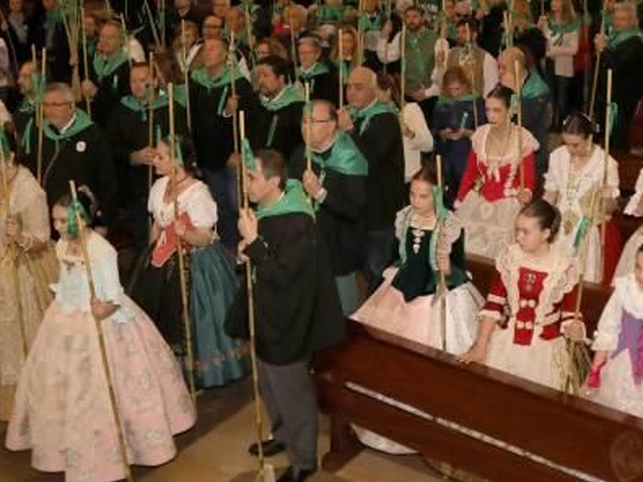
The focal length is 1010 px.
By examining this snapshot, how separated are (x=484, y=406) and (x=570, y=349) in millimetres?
698

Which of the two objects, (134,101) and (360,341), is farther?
(134,101)

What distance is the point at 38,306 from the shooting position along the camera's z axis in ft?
20.7

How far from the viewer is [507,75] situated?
7.53m

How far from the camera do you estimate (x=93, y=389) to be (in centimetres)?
546

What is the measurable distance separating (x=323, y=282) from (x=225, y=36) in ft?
14.3

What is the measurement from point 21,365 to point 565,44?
23.5 ft

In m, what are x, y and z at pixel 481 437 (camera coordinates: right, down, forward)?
(0.82, 1.00, 5.19)

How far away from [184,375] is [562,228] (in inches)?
98.6

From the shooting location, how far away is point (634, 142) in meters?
8.81

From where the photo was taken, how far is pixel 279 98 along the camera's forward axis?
7424 millimetres

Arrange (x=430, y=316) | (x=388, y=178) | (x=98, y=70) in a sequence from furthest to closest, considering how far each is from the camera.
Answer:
(x=98, y=70) → (x=388, y=178) → (x=430, y=316)

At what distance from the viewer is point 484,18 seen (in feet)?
38.9

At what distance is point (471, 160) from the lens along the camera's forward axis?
6.96m

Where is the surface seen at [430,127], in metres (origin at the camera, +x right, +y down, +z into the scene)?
(1.03, -1.07, 9.43)

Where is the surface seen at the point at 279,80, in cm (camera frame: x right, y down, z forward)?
(-31, -118, 738)

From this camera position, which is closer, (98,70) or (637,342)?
(637,342)

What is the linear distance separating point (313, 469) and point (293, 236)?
144 cm

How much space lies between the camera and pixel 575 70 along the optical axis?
1140 cm

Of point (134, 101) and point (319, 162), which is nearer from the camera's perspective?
point (319, 162)

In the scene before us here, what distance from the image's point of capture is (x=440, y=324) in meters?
5.67

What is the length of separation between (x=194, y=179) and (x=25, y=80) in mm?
2906

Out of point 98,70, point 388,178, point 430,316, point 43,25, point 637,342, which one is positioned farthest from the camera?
point 43,25
